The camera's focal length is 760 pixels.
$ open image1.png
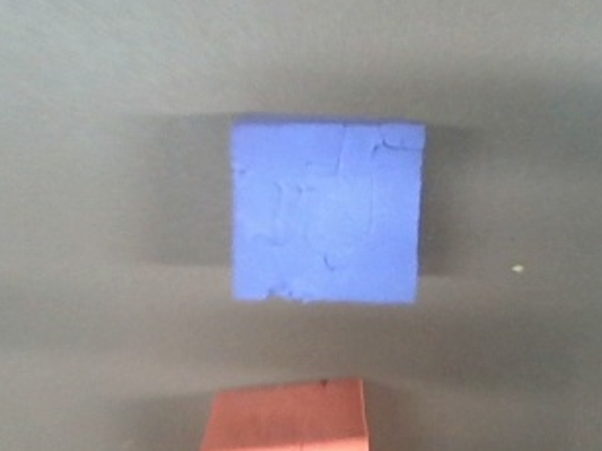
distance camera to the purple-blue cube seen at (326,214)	25 centimetres.
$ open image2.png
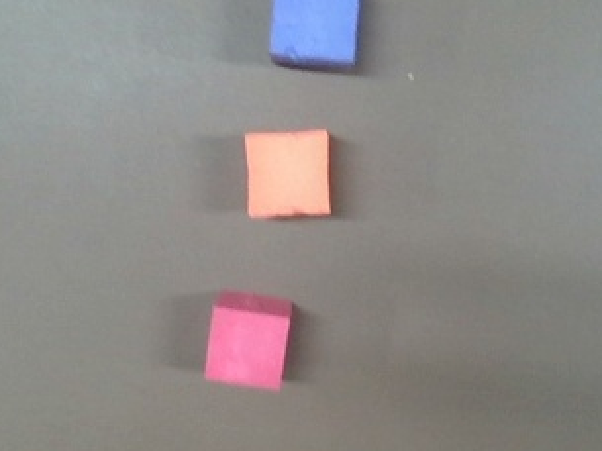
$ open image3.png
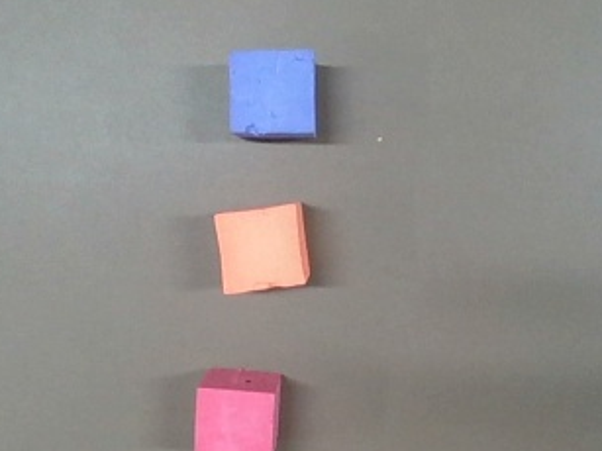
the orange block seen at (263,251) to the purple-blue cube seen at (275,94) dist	11 centimetres.
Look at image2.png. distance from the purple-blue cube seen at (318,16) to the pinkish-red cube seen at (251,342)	25 centimetres.
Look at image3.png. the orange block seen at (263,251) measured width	7 centimetres.
